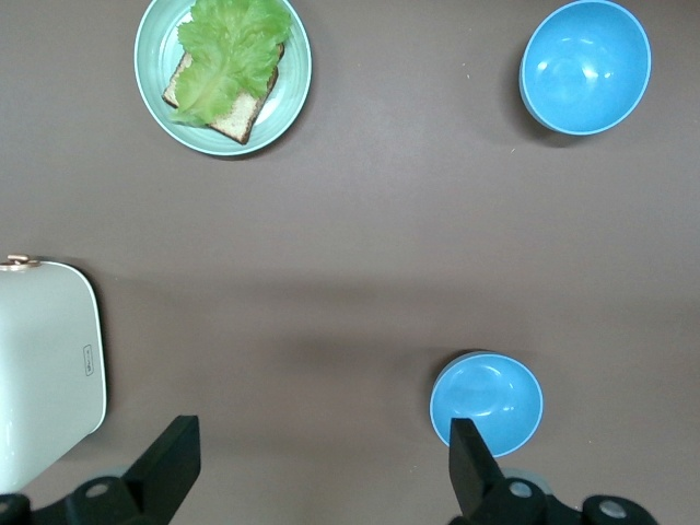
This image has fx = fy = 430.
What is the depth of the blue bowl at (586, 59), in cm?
45.4
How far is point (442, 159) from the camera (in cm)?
51.1
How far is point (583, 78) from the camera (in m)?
0.484
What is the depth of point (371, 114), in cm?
50.5
